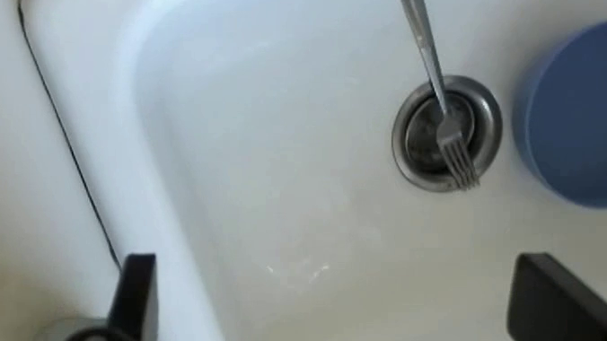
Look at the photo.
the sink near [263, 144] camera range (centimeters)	55
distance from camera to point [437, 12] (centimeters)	59
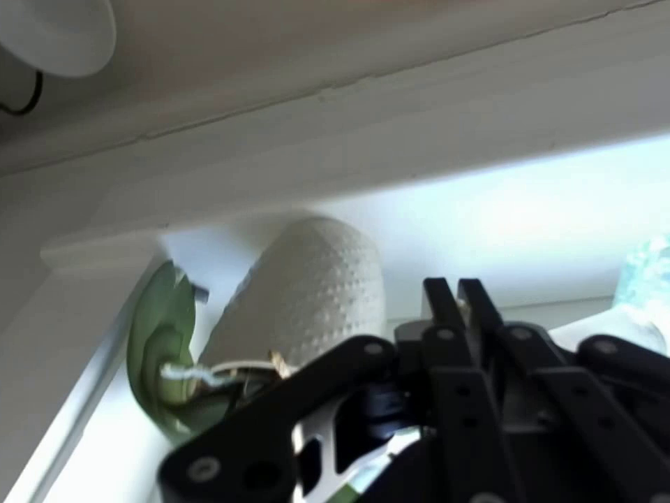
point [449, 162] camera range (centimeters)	26
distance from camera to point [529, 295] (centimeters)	30
